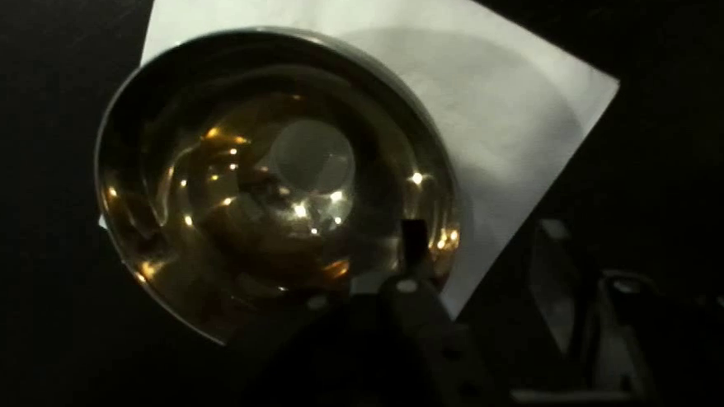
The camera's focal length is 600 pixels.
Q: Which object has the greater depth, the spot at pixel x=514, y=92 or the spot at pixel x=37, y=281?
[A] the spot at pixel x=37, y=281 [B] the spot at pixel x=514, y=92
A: A
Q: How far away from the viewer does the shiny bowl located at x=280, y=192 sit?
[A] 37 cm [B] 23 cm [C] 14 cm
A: B
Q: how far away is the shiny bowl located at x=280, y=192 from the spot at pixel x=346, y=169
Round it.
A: 3 cm.
